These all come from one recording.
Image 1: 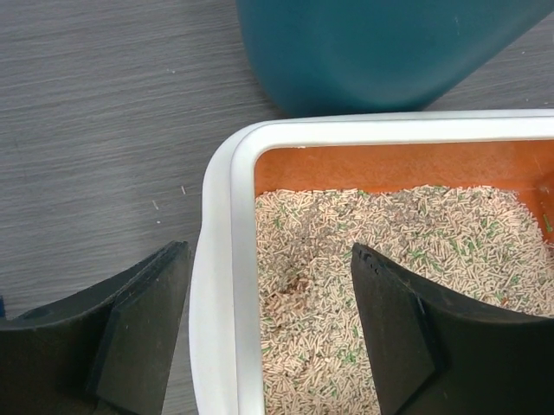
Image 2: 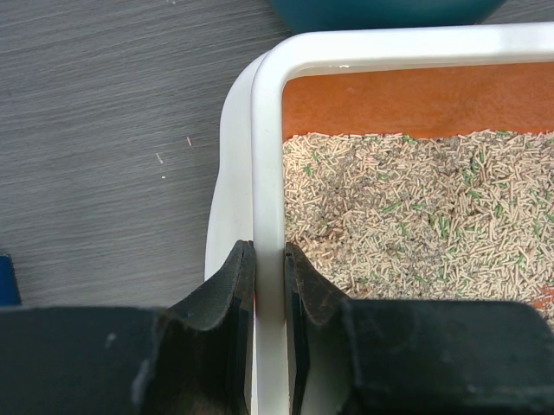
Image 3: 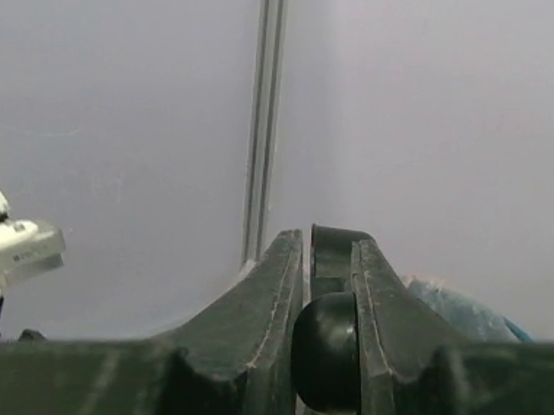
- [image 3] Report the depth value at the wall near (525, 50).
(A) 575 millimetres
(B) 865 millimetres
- (A) 575 millimetres
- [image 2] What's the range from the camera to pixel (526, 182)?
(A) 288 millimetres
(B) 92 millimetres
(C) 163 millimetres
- (A) 288 millimetres
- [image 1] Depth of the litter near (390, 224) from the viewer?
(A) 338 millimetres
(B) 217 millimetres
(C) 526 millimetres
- (A) 338 millimetres
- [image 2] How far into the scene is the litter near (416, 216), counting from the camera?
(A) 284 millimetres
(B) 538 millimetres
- (A) 284 millimetres
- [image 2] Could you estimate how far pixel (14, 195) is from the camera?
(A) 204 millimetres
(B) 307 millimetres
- (B) 307 millimetres
